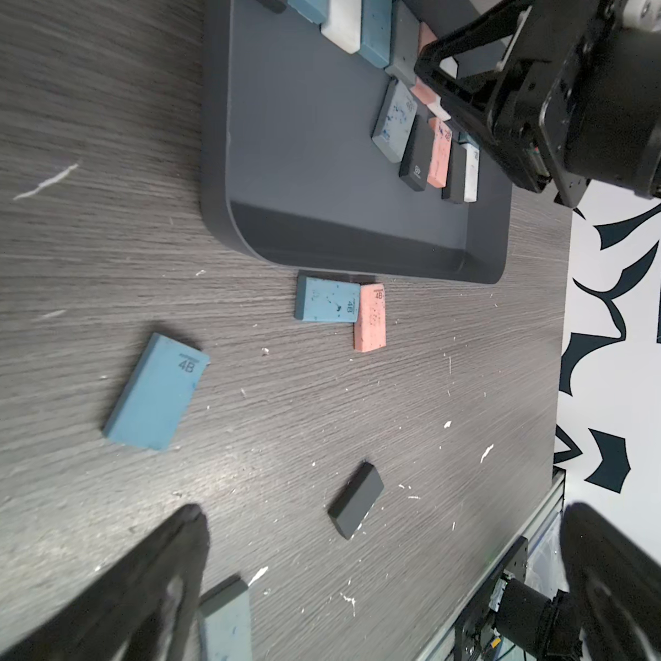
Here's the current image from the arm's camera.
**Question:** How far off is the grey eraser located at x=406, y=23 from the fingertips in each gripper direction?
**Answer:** right 2.0 cm, up 14.3 cm, forward 25.2 cm

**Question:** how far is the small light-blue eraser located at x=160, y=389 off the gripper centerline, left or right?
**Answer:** left 9.5 cm

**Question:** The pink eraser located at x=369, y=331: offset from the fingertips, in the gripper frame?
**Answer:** left 0.5 cm, down 3.8 cm, forward 16.7 cm

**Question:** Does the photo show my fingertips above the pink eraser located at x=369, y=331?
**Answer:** no

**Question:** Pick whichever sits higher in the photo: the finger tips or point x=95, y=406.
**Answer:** point x=95, y=406

